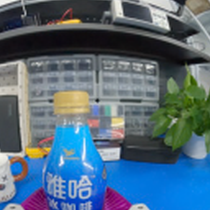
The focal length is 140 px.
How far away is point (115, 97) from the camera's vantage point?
58.3 centimetres

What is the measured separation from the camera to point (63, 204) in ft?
0.26

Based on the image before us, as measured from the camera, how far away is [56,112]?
3.85 inches

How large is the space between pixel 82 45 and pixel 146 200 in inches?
24.04

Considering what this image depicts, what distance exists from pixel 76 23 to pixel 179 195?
1.826ft

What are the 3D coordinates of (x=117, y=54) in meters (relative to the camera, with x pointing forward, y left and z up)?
(0.718, -0.073, 0.262)

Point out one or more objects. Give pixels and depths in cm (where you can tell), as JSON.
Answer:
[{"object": "blue desk", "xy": [169, 182], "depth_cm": 31.7}, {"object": "leafy green plant", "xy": [199, 114]}, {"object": "blue water bottle", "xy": [74, 182]}]

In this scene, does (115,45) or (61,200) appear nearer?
(61,200)

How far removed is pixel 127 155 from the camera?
1.528 feet

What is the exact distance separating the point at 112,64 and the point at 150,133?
345 millimetres

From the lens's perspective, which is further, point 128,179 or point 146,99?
point 146,99

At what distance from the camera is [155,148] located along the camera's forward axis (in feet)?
1.45

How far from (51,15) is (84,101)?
2.416 ft

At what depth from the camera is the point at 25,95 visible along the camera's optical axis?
469 mm

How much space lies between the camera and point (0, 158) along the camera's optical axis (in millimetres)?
244

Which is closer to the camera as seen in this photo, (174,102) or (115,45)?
(174,102)

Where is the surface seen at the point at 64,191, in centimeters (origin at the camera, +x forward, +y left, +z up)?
(8.0, 2.5, -5.7)

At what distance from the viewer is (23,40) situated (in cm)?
42.4
